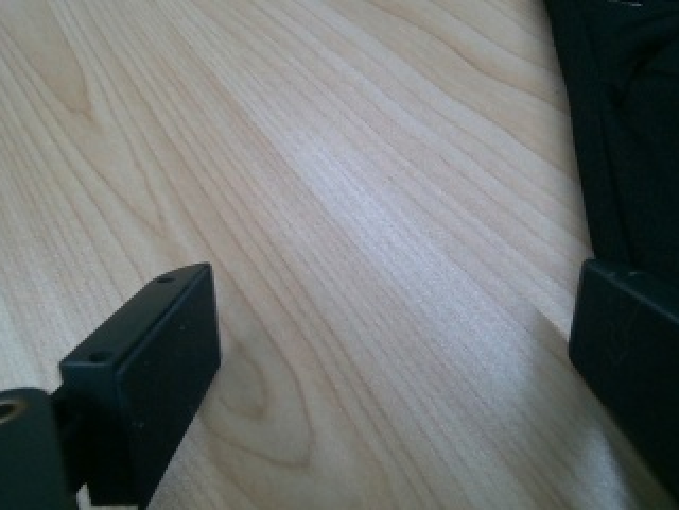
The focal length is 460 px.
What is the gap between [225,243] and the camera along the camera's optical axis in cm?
11.6

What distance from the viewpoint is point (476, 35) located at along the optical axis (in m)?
0.153

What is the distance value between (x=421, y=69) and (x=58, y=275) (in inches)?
4.65

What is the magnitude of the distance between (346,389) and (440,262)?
38 mm

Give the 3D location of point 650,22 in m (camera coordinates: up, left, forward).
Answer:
(0.068, -0.091, 0.130)

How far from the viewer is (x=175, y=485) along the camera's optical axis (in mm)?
90

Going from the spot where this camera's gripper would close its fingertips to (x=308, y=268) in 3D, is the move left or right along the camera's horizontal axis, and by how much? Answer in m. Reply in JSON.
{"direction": "left", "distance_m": 0.020}

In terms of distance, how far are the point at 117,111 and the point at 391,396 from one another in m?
0.113

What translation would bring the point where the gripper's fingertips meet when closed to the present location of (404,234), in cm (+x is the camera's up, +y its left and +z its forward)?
(1.2, -0.4, 0.4)

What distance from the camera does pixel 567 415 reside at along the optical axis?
0.094 meters

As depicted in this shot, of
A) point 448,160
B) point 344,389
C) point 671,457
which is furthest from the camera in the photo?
point 448,160

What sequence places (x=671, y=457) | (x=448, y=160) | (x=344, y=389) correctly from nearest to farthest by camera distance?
(x=671, y=457), (x=344, y=389), (x=448, y=160)

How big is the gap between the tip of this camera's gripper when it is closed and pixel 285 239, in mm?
29

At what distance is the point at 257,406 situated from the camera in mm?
97

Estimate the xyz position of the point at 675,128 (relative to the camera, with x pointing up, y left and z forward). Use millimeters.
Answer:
(32, -85, 113)

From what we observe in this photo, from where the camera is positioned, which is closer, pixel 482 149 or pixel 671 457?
pixel 671 457

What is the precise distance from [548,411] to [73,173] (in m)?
0.133

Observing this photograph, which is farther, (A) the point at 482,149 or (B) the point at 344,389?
(A) the point at 482,149

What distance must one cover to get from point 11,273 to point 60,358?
27 mm

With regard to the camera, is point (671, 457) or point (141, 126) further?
point (141, 126)

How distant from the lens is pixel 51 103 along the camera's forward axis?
141 mm

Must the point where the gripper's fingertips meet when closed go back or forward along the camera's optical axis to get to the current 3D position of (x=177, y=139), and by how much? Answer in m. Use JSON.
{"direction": "forward", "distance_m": 0.021}

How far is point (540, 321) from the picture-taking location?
4.10 inches

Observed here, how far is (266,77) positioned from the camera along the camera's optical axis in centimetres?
14.5

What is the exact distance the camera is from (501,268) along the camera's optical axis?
0.111 metres

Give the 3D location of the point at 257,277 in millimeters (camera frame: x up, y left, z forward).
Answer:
(-5, 19, 111)
